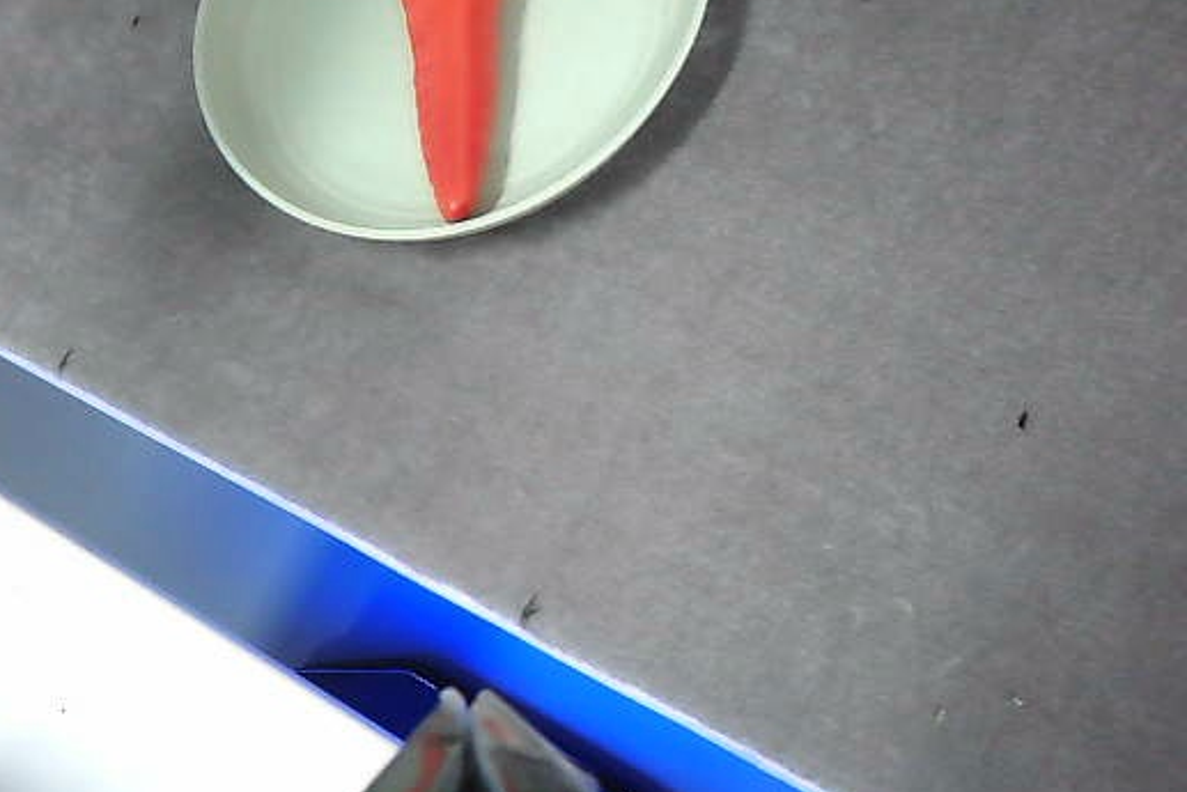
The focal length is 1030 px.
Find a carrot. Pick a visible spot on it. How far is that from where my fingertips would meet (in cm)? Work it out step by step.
Where the fingertips would meet: at (469, 726), depth ≈ 13.4 cm
Carrot: at (439, 58), depth ≈ 38.7 cm
Ahead = object depth − fingertip depth = 38.7 − 13.4 = 25.3 cm
Right of the fingertips ≈ -1.1 cm
Down from the fingertips ≈ -20.1 cm
Distance = √(ahead² + right² + down²) = √(25.3² + (-1.1)² + (-20.1)²) = 32.3 cm
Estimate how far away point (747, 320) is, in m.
0.352
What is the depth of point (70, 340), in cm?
42.2
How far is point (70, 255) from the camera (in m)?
0.432
